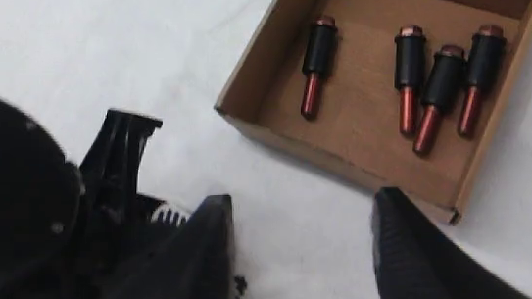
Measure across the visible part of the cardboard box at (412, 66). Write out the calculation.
Real size: about 15.1 cm
Edge pixels: (268, 9), (505, 103)
Size in the image = sqrt((505 - 268)^2 + (103 - 9)^2) = 255 px
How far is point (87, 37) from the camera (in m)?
0.38
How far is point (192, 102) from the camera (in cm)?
34.7
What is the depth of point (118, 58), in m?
0.37
